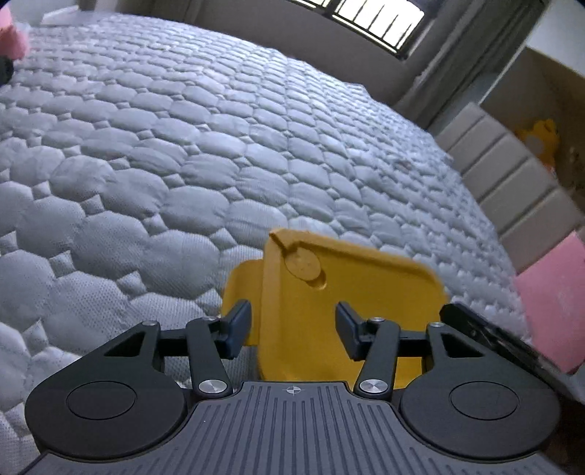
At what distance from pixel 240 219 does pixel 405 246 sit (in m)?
0.272

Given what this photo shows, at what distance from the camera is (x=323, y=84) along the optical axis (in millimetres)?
851

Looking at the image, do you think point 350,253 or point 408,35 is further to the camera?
point 408,35

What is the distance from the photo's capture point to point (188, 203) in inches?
10.93

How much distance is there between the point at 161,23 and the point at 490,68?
2.202 metres

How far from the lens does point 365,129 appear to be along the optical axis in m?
0.704

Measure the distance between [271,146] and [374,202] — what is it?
0.656 ft

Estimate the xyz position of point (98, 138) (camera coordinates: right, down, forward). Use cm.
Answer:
(-25.1, -13.2, 26.9)

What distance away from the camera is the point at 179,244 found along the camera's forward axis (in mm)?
242

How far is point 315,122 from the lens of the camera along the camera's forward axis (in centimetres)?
57.3

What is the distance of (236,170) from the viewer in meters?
0.348

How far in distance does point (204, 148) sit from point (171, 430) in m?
0.361

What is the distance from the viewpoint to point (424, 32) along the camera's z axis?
1.411 metres

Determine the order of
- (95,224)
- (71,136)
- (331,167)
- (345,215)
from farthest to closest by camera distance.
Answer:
(331,167)
(345,215)
(71,136)
(95,224)

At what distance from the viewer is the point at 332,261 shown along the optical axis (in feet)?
0.667

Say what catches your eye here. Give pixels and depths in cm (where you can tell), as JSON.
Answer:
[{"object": "pink block", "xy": [548, 296]}, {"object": "beige padded headboard", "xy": [512, 183], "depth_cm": 80.4}, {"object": "quilted grey mattress", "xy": [183, 164], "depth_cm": 31.0}]

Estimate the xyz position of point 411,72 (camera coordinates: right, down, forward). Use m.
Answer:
(0.898, -1.277, 1.655)

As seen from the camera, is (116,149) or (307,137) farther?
(307,137)
